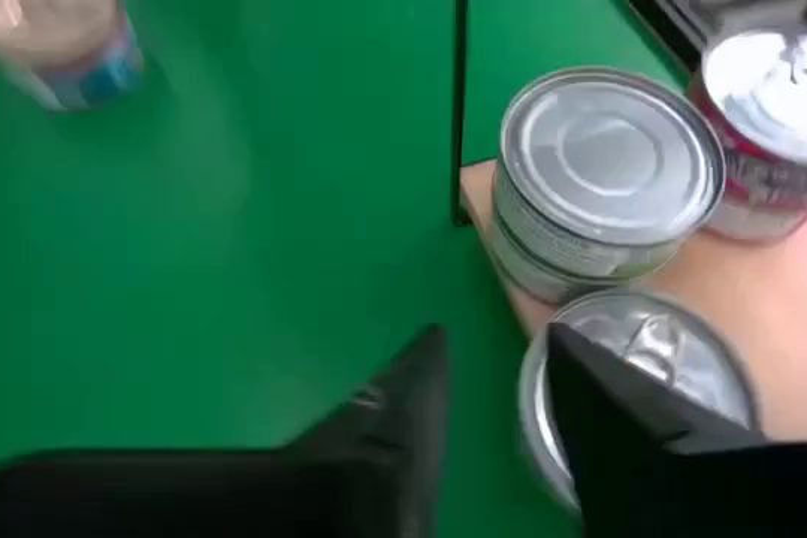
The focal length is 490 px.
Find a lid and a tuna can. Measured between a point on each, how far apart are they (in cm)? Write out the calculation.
Lid: at (613, 157), depth ~ 18.1 cm
Tuna can: at (806, 103), depth ~ 19.9 cm
Gap in the image plane ~ 9.0 cm
Depth gap = 19.9 - 18.1 = 1.8 cm
Straight-line distance = sqrt(gap in the image plane**2 + depth gap**2) = sqrt(9.0**2 + 1.8**2) = 9.2 cm
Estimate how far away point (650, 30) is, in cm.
37.5
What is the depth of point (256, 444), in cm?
23.2
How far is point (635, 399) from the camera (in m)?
0.07
